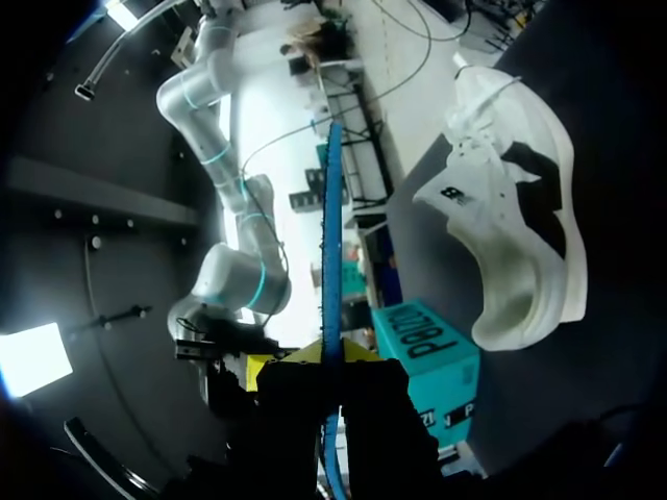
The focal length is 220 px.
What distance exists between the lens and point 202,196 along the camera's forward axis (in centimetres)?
301.1

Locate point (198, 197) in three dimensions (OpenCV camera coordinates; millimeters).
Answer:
(-2204, -945, 3001)

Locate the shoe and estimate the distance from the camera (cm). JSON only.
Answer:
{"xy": [522, 220], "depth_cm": 11.5}

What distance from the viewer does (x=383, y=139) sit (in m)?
2.861

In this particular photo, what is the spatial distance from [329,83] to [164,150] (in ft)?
9.677

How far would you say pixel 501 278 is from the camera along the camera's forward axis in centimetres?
16.1

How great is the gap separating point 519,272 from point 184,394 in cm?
316.6

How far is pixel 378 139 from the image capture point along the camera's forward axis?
3.030 meters

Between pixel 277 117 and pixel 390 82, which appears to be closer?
pixel 390 82

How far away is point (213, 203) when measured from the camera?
3033 mm

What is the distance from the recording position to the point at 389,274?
9.048 ft

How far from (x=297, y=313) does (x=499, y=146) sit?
3297 millimetres

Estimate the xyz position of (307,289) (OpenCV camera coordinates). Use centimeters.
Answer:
(-38.4, 48.8, 317.3)

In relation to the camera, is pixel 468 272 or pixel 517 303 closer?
pixel 517 303

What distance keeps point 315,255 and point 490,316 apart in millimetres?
3007

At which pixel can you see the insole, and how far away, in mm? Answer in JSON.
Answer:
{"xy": [330, 239], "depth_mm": 100}

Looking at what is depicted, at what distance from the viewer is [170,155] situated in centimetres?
245.9

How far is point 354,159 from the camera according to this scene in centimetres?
310.9

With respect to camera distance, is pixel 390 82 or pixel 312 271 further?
pixel 312 271
